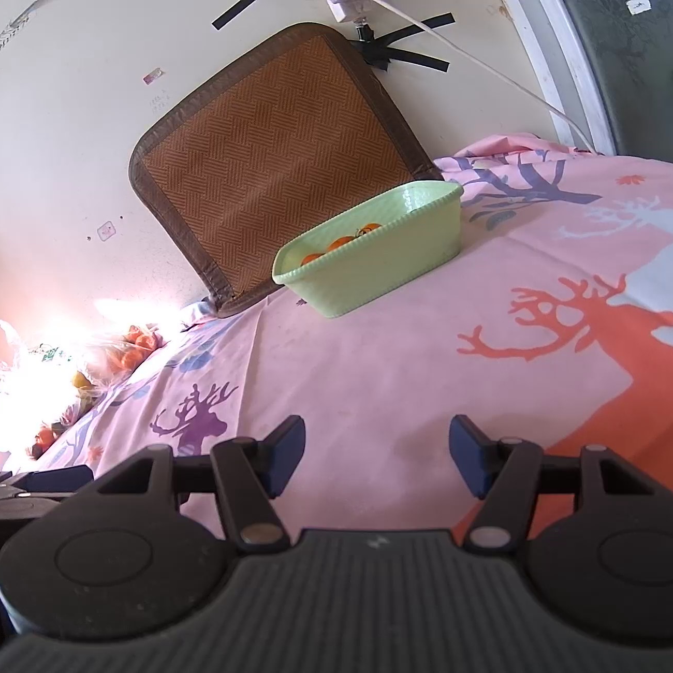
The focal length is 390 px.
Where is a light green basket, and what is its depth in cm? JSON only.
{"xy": [420, 214], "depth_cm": 27.9}
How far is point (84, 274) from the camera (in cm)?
53.4
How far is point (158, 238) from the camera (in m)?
0.539
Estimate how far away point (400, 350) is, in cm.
23.9
